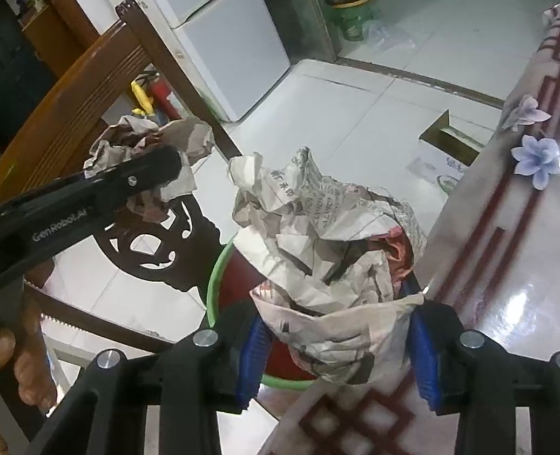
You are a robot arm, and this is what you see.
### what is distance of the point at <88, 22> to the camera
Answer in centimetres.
Looks like 124.9 cm.

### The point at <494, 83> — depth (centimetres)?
114.6 cm.

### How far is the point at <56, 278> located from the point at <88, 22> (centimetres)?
That's roughly 146.1 cm.

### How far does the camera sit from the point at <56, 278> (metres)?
Estimated at 1.721 m.

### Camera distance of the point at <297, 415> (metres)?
Roughly 0.248 m.

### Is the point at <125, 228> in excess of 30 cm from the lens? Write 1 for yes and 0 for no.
1

